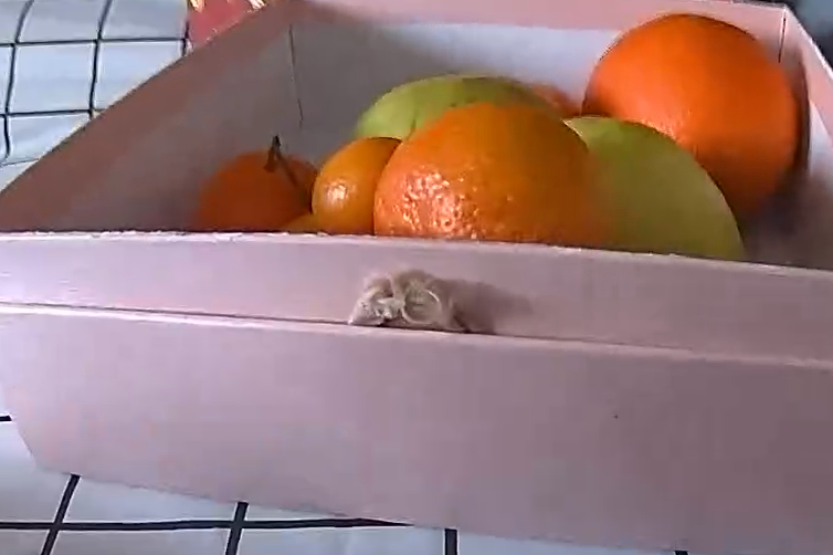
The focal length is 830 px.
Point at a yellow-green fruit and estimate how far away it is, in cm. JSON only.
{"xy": [409, 102], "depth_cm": 21.1}
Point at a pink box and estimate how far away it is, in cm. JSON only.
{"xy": [649, 401], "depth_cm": 13.9}
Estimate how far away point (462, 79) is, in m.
0.219
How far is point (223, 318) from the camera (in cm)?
14.0
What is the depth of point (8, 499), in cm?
17.2
